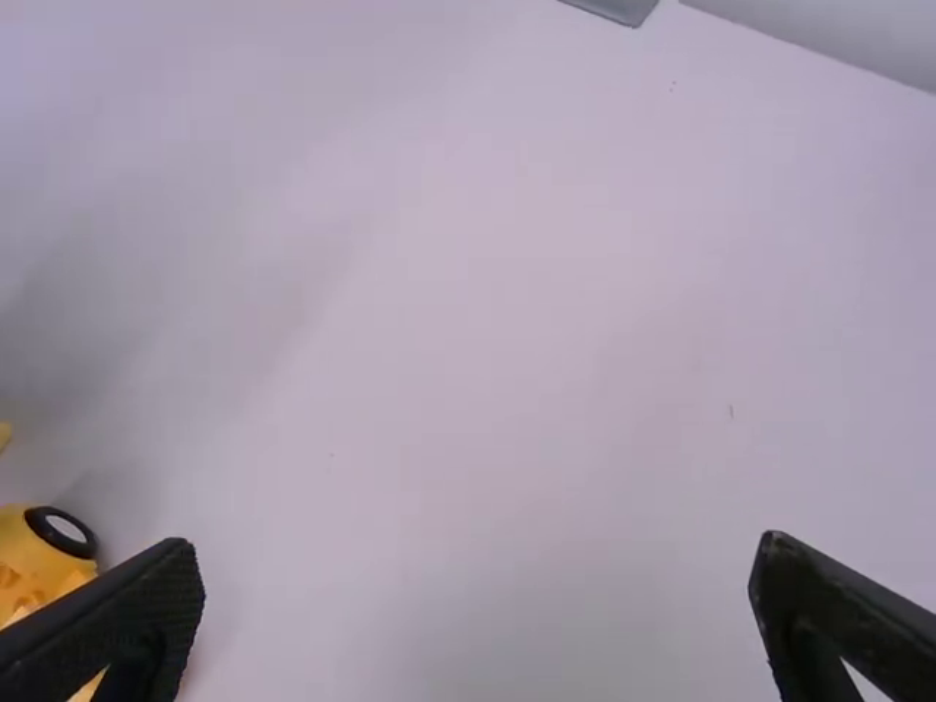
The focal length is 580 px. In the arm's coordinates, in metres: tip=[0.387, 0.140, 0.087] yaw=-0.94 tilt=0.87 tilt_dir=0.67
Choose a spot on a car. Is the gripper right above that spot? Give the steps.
Car: at (37, 563)
Spot straight below the gripper: (494, 593)
Gap right in the image: about -0.156 m
Gap up in the image: about 0.010 m
Image right, in the arm's axes = (cos(yaw), sin(yaw)) = (cos(-0.94), sin(-0.94)) = (0.590, -0.808)
Image up, in the arm's axes = (-sin(yaw), cos(yaw)) = (0.808, 0.590)
Move = gap right * image right + gap up * image up = -0.156 * (0.590, -0.808) + 0.010 * (0.808, 0.590) = (-0.084, 0.132) m
New position = tip + move = (0.387, 0.140) + (-0.084, 0.132) = (0.303, 0.272) m
Distance to move = sqrt((-0.084)^2 + 0.132^2) = 0.156 m
Lined up (within 0.02 m)? 0.156 >= 0.02, so no
